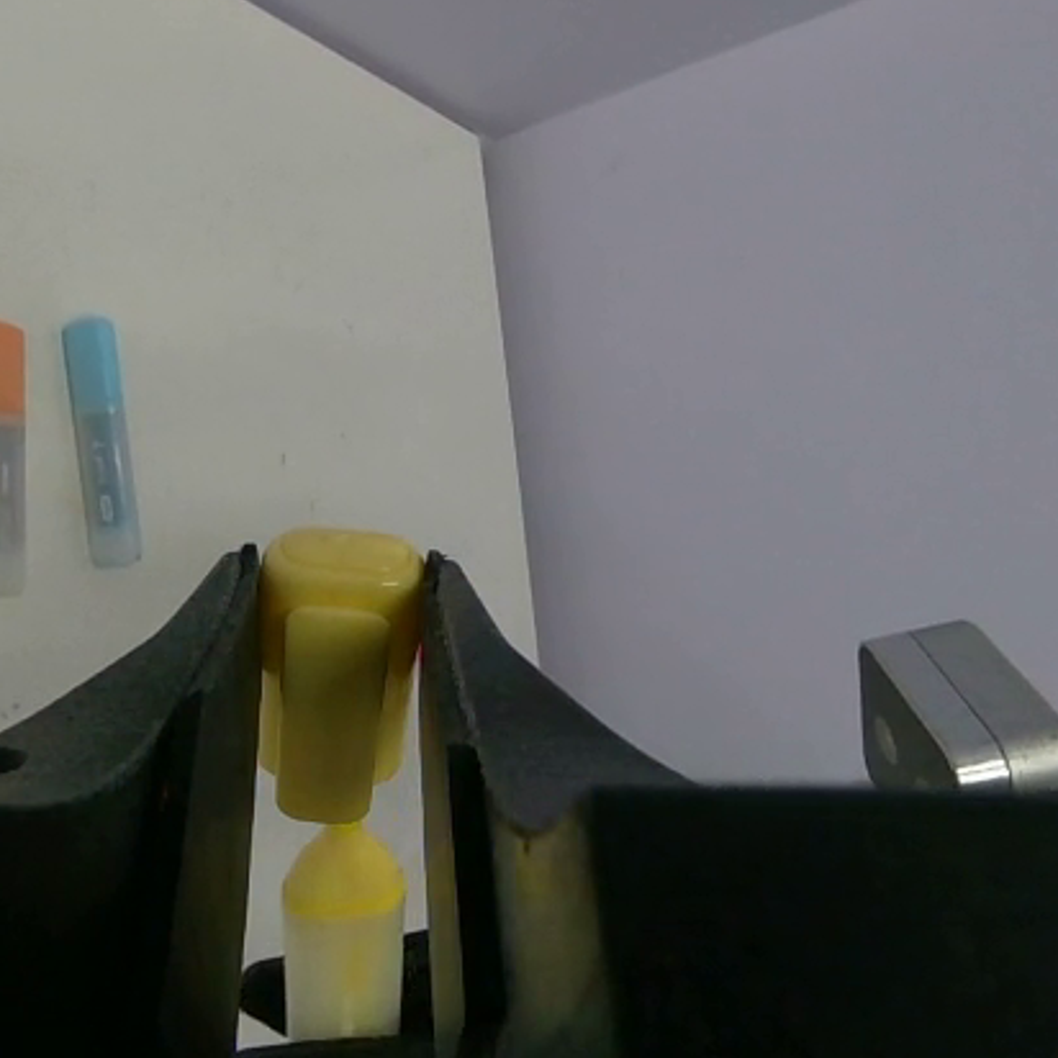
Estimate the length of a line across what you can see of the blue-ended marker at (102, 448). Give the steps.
True size ≈ 12.0 cm
Opposite edges: (86, 317), (118, 566)
Size in pixels = √((118 − 86)² + (566 − 317)²) = 251 px
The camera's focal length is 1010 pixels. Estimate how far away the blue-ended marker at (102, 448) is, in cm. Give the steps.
Distance = focal length × true size ÷ size in pixels = 1010 × 12.0 ÷ 251 = 48.3 cm
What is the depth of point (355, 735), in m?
0.149
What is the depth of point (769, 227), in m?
0.763
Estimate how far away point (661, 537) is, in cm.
80.2
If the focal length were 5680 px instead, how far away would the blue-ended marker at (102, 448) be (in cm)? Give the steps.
Distance = focal length × true size ÷ size in pixels = 5680 × 12.0 ÷ 251 = 271.6 cm
